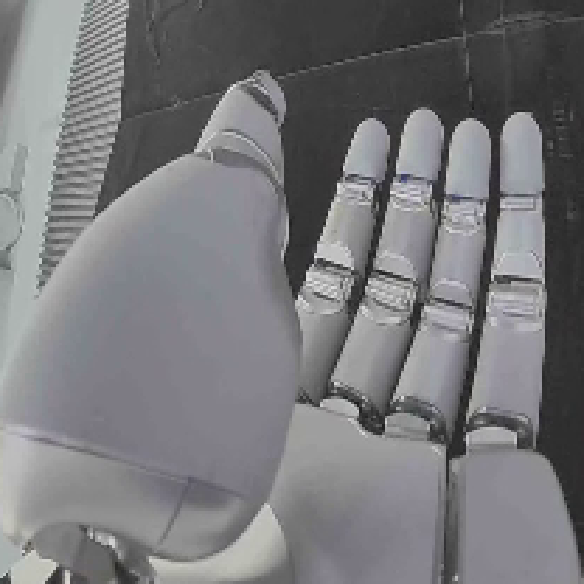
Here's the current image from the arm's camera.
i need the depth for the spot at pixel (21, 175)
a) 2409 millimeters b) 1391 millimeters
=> b
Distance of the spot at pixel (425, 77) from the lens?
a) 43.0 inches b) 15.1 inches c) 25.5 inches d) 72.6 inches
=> c
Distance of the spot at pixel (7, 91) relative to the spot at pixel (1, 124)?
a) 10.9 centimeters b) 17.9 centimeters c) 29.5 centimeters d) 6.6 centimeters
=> b
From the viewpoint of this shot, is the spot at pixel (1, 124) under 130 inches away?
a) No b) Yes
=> b
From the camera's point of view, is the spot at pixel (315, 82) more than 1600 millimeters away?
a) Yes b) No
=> b
